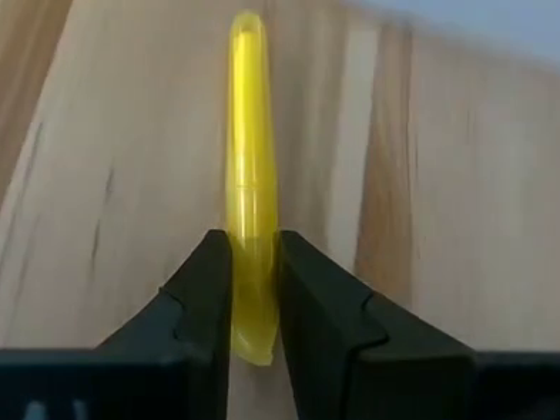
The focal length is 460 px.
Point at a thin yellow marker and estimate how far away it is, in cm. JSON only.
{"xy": [248, 174], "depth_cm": 9.4}
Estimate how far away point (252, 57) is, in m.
0.10
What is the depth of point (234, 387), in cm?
8.7
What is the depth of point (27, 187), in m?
0.09
